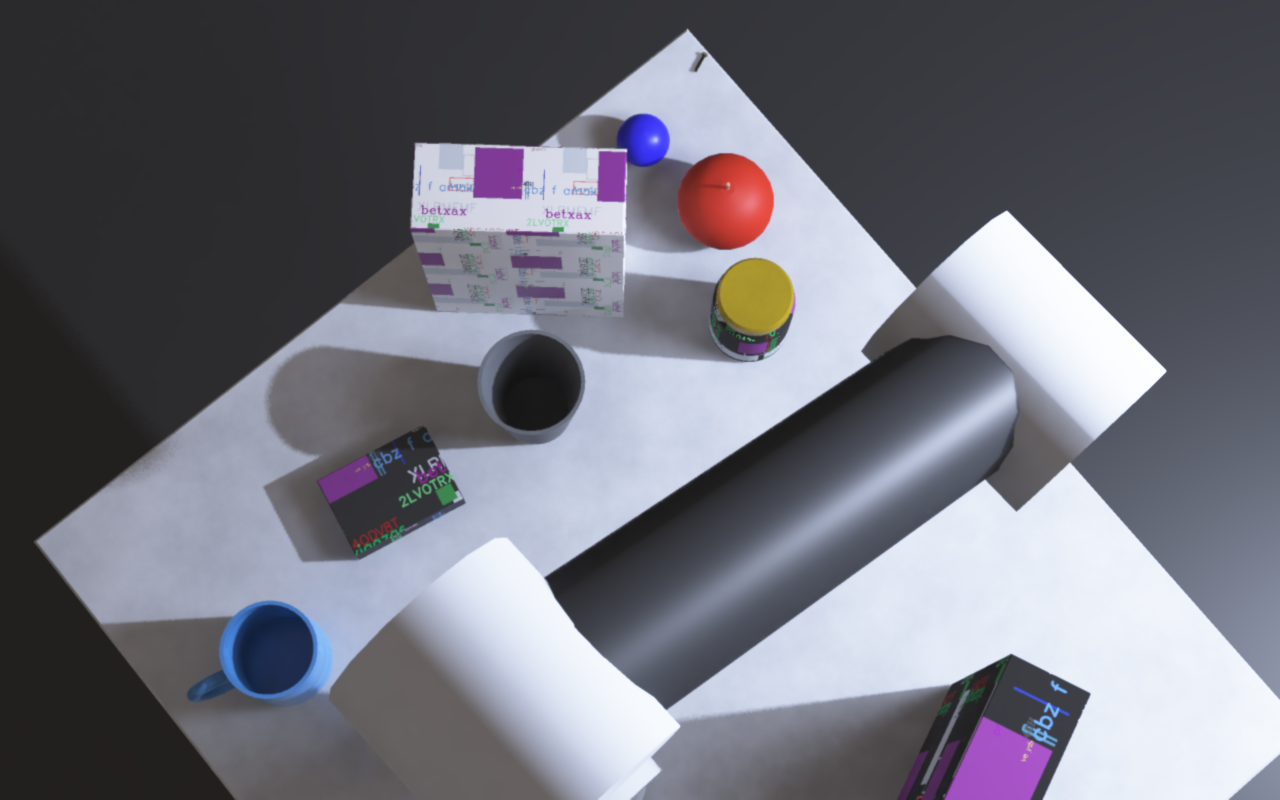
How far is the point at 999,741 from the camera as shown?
140.5 centimetres

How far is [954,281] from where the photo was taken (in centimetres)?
107.2

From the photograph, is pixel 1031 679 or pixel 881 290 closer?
pixel 1031 679

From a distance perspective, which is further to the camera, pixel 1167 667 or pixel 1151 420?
pixel 1151 420

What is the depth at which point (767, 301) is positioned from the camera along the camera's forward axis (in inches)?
64.32

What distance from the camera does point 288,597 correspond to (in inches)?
66.25

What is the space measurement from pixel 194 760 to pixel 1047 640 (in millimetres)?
1097

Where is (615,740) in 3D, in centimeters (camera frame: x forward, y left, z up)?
(90.9, 1.0, -14.2)

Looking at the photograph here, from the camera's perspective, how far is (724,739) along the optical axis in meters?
1.66

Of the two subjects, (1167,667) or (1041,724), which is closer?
(1041,724)

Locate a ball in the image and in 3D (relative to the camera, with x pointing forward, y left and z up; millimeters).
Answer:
(643, 139), at (1717, -3, 206)

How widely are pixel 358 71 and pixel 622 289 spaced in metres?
1.02

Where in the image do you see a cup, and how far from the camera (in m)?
(531, 385), 1.715 m

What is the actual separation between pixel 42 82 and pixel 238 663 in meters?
1.14

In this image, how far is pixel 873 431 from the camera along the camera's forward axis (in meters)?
1.03

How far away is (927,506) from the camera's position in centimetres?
104.3

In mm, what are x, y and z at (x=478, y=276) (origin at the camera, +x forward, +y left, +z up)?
(1620, 120, 92)

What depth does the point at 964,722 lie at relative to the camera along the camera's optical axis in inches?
58.33

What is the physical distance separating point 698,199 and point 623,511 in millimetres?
249
